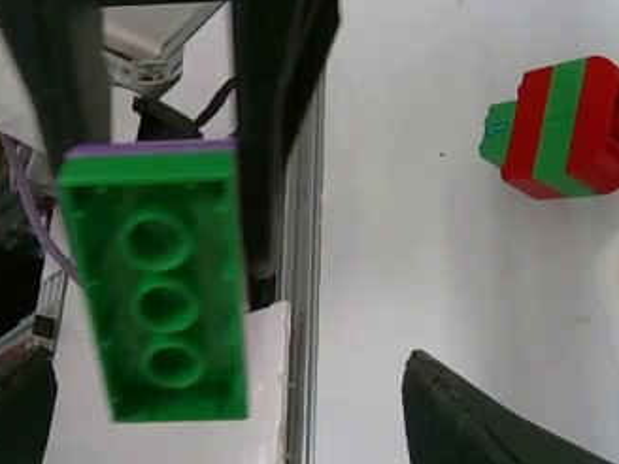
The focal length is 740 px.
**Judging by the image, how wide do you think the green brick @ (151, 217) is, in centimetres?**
3.2 centimetres

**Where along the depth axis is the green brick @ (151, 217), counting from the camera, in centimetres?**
13.8 centimetres

